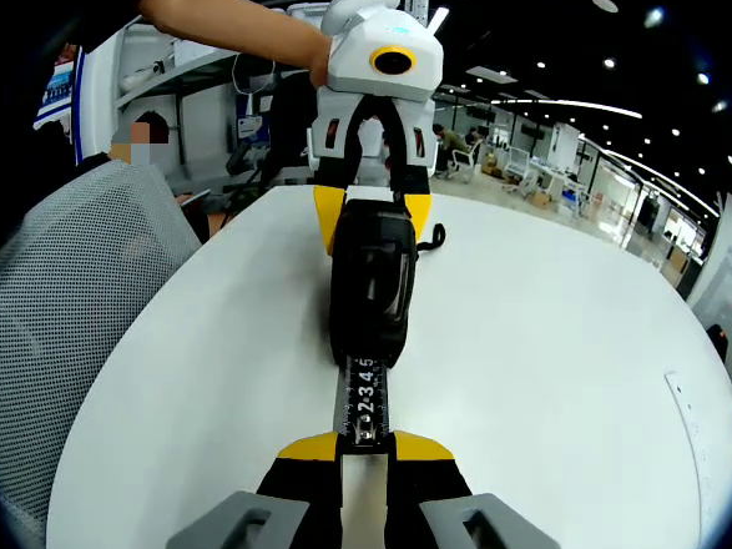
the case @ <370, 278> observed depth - 129 millimeters.
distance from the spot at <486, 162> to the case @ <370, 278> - 5246 millimeters.
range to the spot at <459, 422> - 127 millimeters.
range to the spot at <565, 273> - 292 millimeters.
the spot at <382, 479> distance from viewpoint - 99 millimeters.
